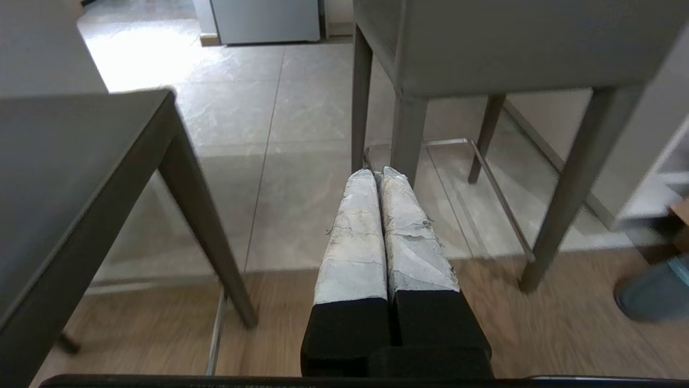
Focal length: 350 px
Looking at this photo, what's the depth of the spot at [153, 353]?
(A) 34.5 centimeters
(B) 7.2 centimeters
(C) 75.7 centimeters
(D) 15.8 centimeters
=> C
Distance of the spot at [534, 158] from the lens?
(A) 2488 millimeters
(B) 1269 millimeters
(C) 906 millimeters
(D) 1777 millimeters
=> B
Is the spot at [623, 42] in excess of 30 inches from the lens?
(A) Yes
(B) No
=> B
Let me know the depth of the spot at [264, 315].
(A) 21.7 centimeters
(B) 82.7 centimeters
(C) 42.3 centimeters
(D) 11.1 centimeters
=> B
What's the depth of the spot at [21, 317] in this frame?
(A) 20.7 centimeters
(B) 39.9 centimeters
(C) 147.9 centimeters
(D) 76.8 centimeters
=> A
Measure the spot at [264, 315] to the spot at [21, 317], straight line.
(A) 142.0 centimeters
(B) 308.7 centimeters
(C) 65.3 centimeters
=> C
